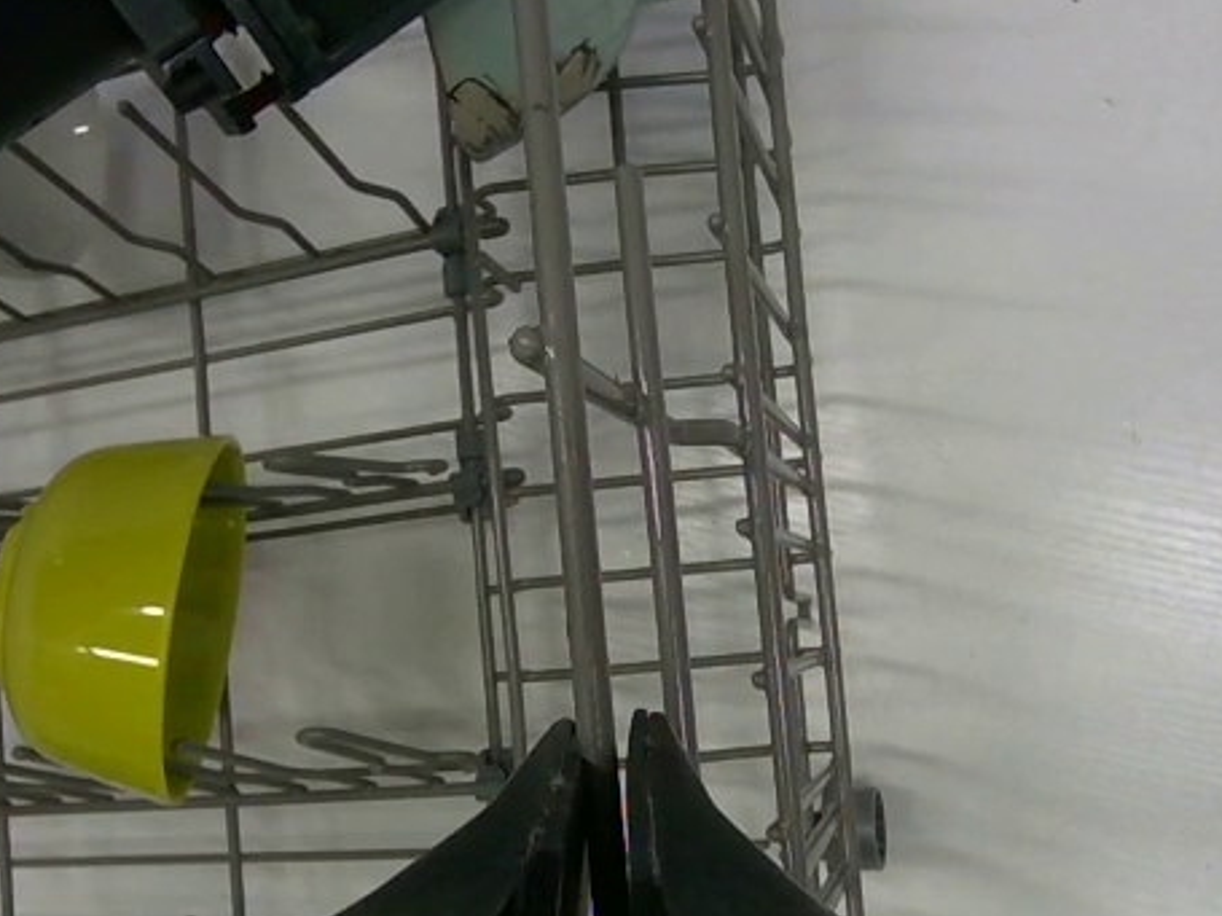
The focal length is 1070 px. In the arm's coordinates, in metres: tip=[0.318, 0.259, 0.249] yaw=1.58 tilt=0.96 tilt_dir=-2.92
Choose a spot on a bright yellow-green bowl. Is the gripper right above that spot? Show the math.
Bright yellow-green bowl: at (119, 568)
Where the gripper would land: (823, 689)
Error right in the picture: about -0.149 m
Error up in the picture: about 0.034 m
Picture right, in the arm's axes = (cos(yaw), sin(yaw)) = (cos(1.58), sin(1.58)) = (-0.009, 1.000)
Picture up, in the arm's axes = (-sin(yaw), cos(yaw)) = (-1.000, -0.009)
Move = error right * picture right + error up * picture up = -0.149 * (-0.009, 1.000) + 0.034 * (-1.000, -0.009) = (-0.033, -0.149) m
Target = tip + move = (0.318, 0.259) + (-0.033, -0.149) = (0.285, 0.110) m
Length of the move = sqrt((-0.033)^2 + (-0.149)^2) = 0.153 m
Lined up (within 0.02 m)? 0.153 >= 0.02, so no
